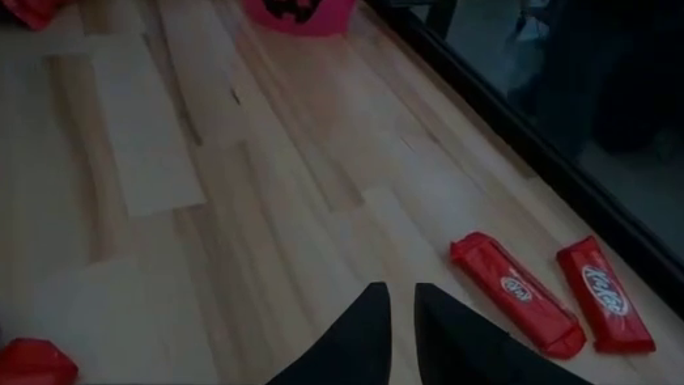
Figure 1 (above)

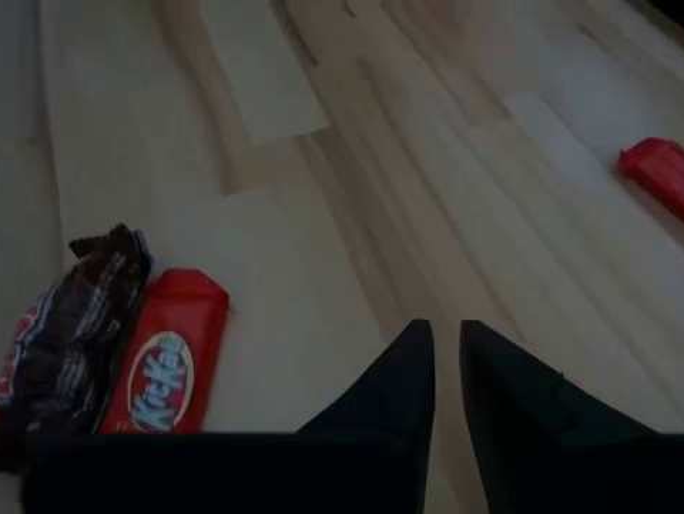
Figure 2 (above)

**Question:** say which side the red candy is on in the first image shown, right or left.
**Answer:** right

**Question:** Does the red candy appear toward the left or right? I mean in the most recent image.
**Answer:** left

